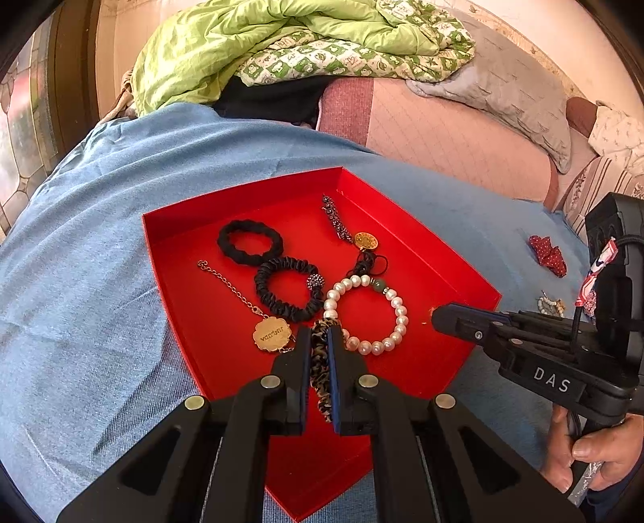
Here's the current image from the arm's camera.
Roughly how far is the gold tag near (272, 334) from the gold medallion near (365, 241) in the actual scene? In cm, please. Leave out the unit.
13.4

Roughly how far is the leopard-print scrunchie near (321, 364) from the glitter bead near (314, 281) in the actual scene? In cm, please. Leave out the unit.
8.7

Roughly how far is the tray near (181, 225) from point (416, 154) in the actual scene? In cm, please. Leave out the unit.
49.9

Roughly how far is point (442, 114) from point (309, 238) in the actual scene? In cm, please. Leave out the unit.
47.8

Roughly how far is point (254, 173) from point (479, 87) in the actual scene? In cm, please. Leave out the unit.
54.9

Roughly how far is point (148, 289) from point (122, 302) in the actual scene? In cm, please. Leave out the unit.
2.5

